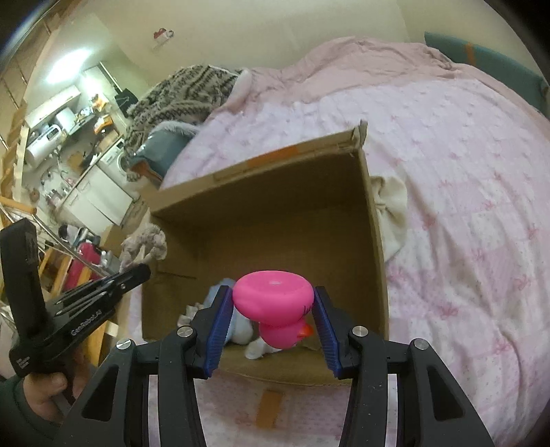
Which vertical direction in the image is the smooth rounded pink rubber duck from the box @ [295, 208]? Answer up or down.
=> down
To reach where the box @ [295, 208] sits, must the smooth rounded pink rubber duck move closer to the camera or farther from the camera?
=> farther
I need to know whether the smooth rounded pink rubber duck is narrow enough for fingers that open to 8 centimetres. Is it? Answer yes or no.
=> yes
